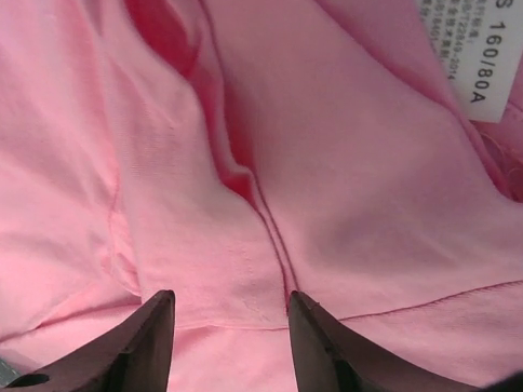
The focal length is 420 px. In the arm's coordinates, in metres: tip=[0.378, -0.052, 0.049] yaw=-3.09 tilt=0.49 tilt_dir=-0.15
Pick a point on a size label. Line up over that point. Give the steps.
Size label: at (477, 19)
Where the gripper would land: (263, 248)
Error right in the picture ≈ 0.047 m
Error up in the picture ≈ 0.089 m
Picture right, in the arm's axes = (cos(yaw), sin(yaw)) = (cos(-3.09), sin(-3.09)) = (-0.999, -0.052)
Picture up, in the arm's axes = (-sin(yaw), cos(yaw)) = (0.052, -0.999)
Move = error right · picture right + error up · picture up = 0.047 · (-0.999, -0.052) + 0.089 · (0.052, -0.999) = (-0.042, -0.091) m
Target = tip + move = (0.378, -0.052) + (-0.042, -0.091) = (0.336, -0.143) m
Distance to move = √((-0.042)² + (-0.091)²) = 0.100 m
Lined up already (within 0.02 m)? 0.100 ≥ 0.02, so no
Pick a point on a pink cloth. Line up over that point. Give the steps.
Pink cloth: at (223, 142)
Where the gripper would land: (263, 248)
Error right in the picture ≈ -0.014 m
Error up in the picture ≈ 0.047 m
Picture right, in the arm's axes = (cos(yaw), sin(yaw)) = (cos(-3.09), sin(-3.09)) = (-0.999, -0.052)
Picture up, in the arm's axes = (-sin(yaw), cos(yaw)) = (0.052, -0.999)
Move = error right · picture right + error up · picture up = -0.014 · (-0.999, -0.052) + 0.047 · (0.052, -0.999) = (0.016, -0.046) m
Target = tip + move = (0.378, -0.052) + (0.016, -0.046) = (0.394, -0.098) m
Distance to move = √(0.016² + (-0.046)²) = 0.049 m
Lined up already (within 0.02 m)? 0.049 ≥ 0.02, so no
